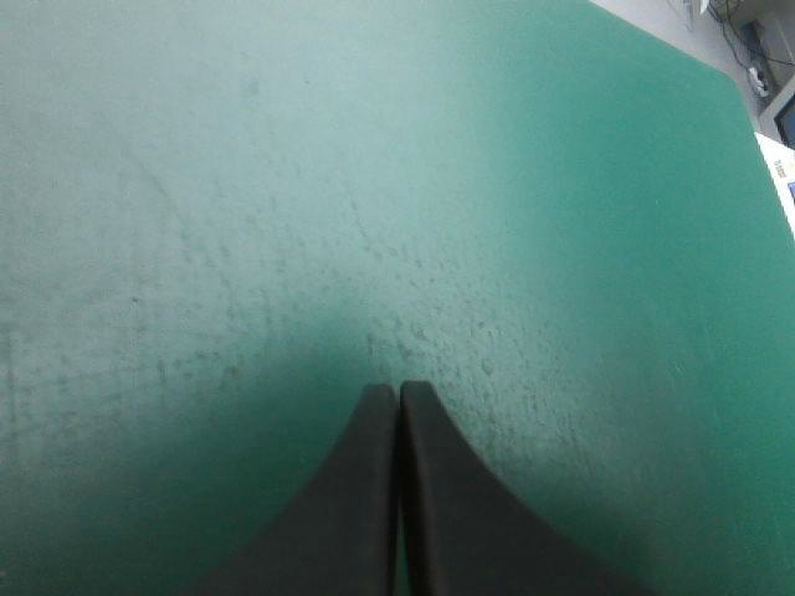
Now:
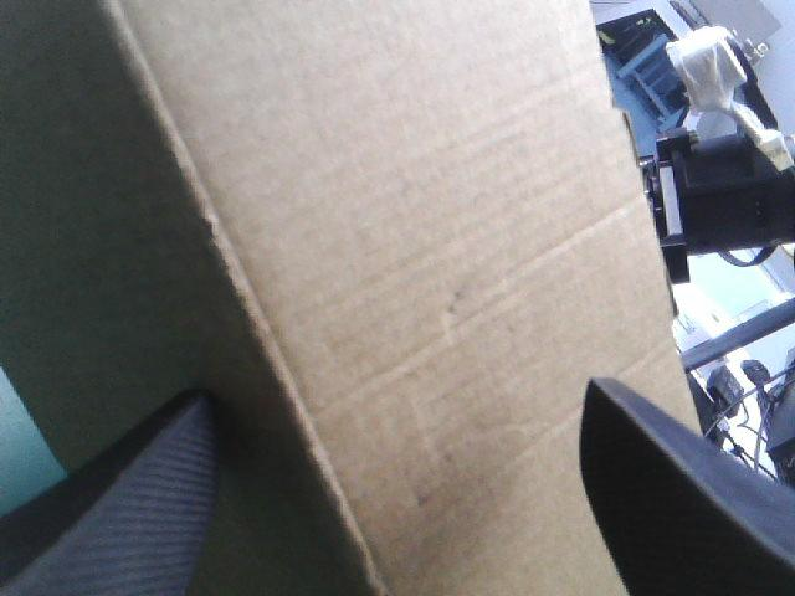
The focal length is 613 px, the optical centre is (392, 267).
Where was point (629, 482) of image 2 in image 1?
on the gripper
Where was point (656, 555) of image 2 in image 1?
on the gripper
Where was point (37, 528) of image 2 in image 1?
on the gripper
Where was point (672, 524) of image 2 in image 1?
on the gripper
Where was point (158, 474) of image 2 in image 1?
on the gripper
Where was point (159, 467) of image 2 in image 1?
on the gripper
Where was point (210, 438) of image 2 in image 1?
on the gripper
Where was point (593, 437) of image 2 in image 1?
on the gripper
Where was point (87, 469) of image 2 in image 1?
on the gripper
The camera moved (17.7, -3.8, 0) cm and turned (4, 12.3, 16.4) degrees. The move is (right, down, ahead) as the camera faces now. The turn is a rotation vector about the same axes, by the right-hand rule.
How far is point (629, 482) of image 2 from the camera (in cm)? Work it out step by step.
Match in image 1: it moves with the camera, so can't triangulate
Estimated depth ≈ 9.9 cm
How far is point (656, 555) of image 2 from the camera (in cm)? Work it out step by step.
Match in image 1: it moves with the camera, so can't triangulate
Estimated depth ≈ 9.1 cm
